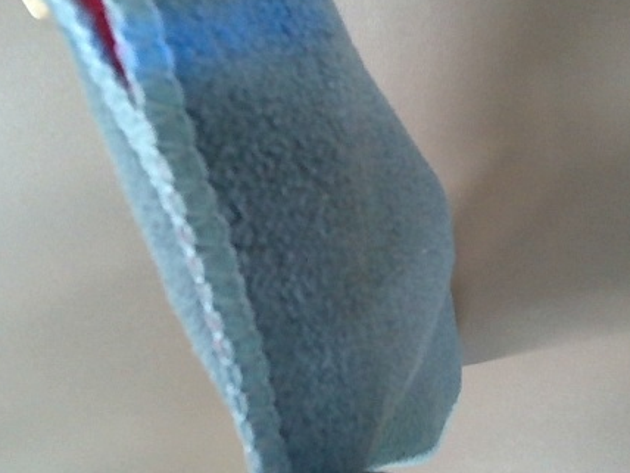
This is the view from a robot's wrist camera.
How much farther from the viewer is point column 118, row 139 than point column 249, row 397 (m)? -> 0.05
How much farther from the viewer is point column 167, row 370 than point column 473, row 201 (m)? -> 0.12
How much farther from the viewer is point column 83, row 279 than point column 298, row 456 (m)? -> 0.24
